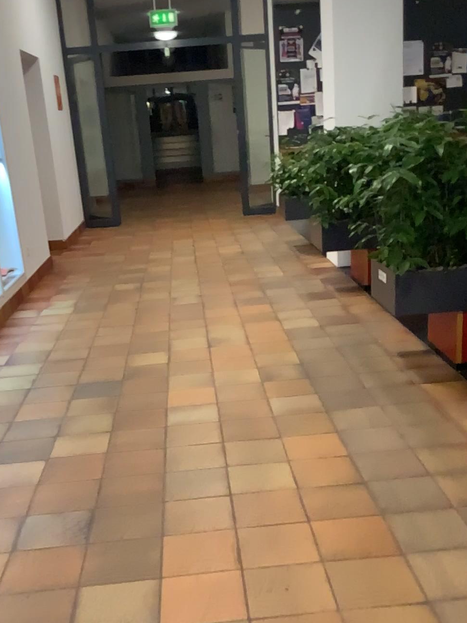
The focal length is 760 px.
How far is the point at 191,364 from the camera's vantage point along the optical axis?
14.1 ft

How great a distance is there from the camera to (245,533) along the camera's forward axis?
250 centimetres

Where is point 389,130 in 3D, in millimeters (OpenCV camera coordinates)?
(789, -916, 3931)

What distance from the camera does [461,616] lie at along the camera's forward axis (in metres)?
2.00

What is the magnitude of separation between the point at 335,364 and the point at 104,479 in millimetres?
1635

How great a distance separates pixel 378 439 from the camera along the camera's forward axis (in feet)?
10.4

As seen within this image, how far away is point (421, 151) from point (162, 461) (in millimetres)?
1926

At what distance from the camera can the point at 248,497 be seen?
275 centimetres

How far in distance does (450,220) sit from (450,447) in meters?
1.18

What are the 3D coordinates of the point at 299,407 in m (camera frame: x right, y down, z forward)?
(0.31, 0.45, 3.58)

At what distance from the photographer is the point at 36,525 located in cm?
264

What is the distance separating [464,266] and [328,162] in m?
0.93

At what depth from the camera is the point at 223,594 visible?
2179mm

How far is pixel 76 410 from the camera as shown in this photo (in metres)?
3.72

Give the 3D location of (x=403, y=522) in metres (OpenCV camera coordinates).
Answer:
(0.57, 0.70, 2.50)

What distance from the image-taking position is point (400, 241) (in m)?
3.72
